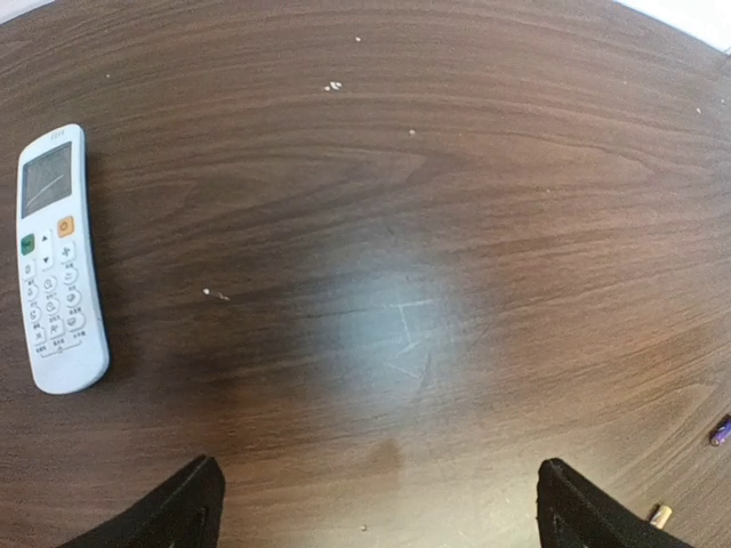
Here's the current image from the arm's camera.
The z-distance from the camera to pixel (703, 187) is 10.5 in.
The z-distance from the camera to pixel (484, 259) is 8.1 in.
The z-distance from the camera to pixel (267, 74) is 8.2 in.
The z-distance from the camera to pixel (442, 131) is 8.6 in.
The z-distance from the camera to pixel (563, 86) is 9.9 in.
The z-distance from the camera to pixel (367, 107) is 8.4 in.
